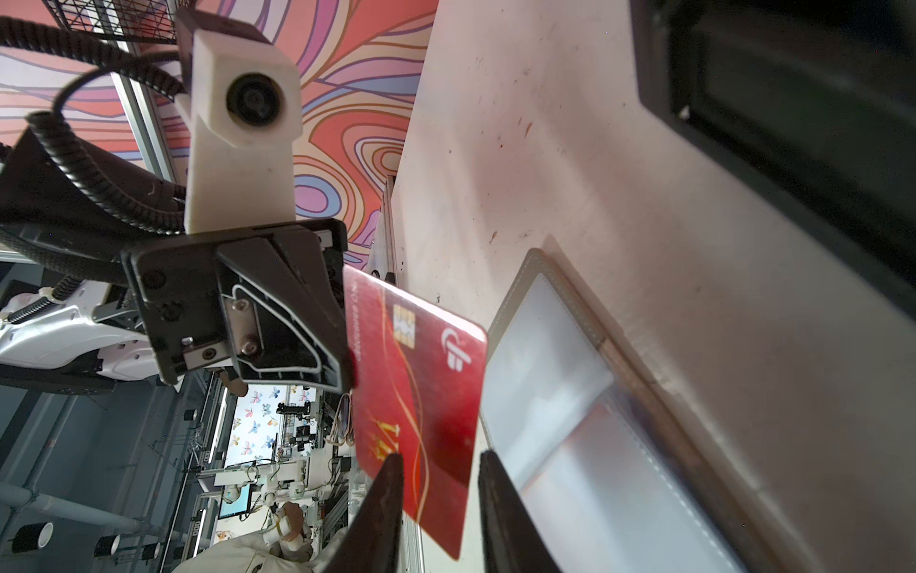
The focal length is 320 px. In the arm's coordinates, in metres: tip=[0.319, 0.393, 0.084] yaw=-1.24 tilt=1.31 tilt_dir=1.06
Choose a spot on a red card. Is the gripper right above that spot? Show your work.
Red card: at (418, 349)
Spot straight below the gripper: (446, 468)
Gap right in the picture ≈ 0.012 m, after correcting for the viewing angle (in raw pixels, the point is left of the landing spot)
Gap up in the picture ≈ 0.031 m
Picture right, in the arm's axes = (cos(yaw), sin(yaw)) = (cos(-1.24), sin(-1.24)) = (0.325, -0.946)
Picture up, in the arm's axes = (-sin(yaw), cos(yaw)) = (0.946, 0.325)
Move = gap right × picture right + gap up × picture up = 0.012 × (0.325, -0.946) + 0.031 × (0.946, 0.325) = (0.033, -0.001) m
Target = tip + move = (0.319, 0.393) + (0.033, -0.001) = (0.352, 0.392) m
Length of the move = √(0.033² + (-0.001)²) = 0.033 m
Lined up (within 0.02 m)? 0.033 ≥ 0.02, so no
